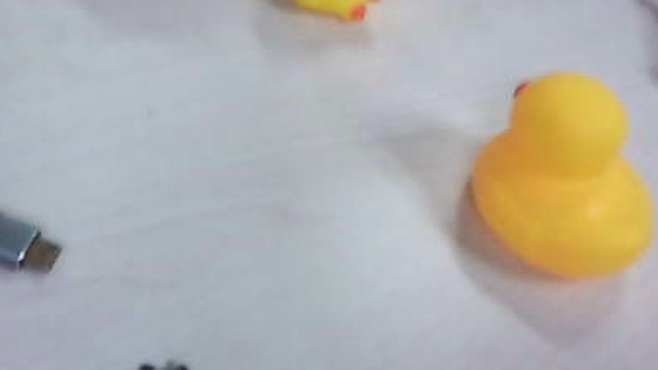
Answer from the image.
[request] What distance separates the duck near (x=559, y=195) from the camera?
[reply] Around 19.1cm.
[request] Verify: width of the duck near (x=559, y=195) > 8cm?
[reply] No
